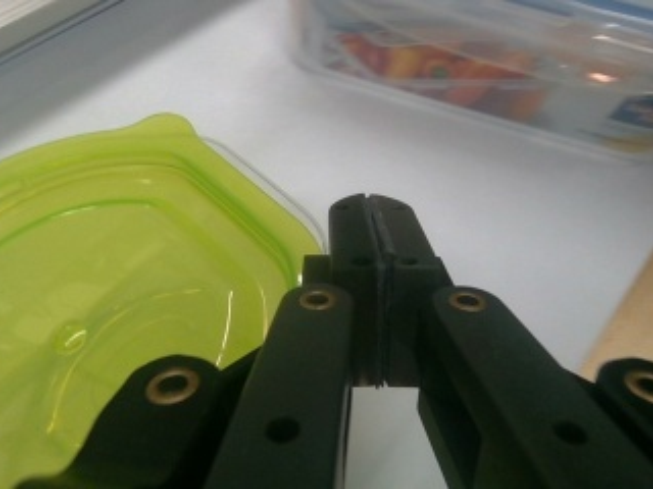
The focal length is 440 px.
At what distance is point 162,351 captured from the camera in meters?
0.147

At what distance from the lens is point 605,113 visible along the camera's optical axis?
182mm

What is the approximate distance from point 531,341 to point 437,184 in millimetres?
132

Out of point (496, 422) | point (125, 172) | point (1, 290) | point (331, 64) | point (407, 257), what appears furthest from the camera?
point (331, 64)

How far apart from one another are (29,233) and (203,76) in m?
0.102

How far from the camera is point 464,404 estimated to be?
0.066 m

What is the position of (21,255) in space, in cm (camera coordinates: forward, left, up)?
(16.3, 11.1, -0.4)

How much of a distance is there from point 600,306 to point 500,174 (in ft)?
0.225

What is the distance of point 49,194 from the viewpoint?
0.574 ft

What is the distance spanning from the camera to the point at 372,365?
0.288 feet

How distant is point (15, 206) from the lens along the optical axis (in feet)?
0.561

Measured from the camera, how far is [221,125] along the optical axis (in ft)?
0.651

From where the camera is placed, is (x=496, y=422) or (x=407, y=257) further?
(x=407, y=257)

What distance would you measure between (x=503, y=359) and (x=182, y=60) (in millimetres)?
208

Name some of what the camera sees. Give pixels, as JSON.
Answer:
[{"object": "clear box", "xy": [537, 62]}]

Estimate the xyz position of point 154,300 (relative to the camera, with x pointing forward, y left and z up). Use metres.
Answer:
(0.159, 0.061, -0.020)

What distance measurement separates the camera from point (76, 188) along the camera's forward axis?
0.177 m

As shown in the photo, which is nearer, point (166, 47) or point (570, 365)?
point (570, 365)
